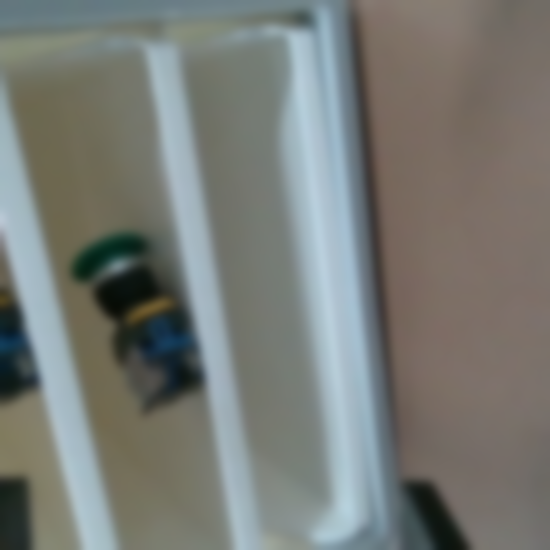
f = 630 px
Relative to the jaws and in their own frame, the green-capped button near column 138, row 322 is 4.1 centimetres to the left, 3.3 centimetres up and 11.4 centimetres forward.
